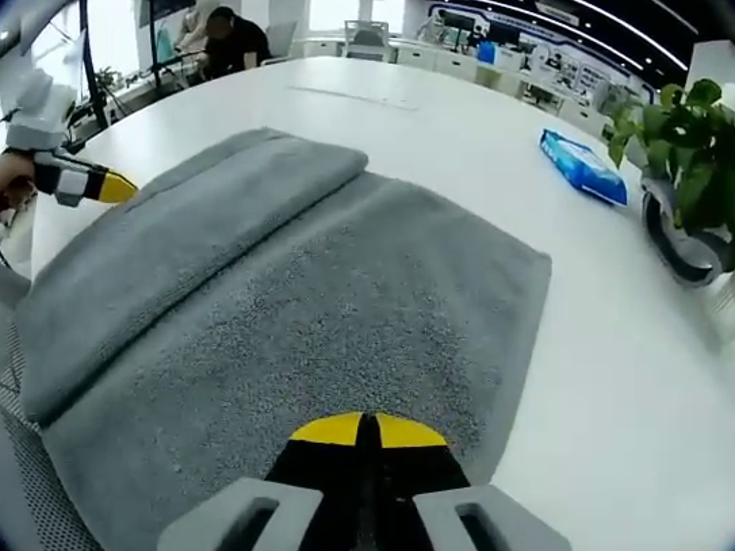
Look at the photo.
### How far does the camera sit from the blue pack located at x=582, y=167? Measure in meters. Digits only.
0.292

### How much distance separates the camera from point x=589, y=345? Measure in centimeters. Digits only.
14.7

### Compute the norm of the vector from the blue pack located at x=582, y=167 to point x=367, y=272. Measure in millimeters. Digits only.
355

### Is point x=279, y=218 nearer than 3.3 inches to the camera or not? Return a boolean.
False

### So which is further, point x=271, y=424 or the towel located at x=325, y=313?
towel located at x=325, y=313

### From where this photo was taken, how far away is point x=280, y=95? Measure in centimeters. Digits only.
46.1

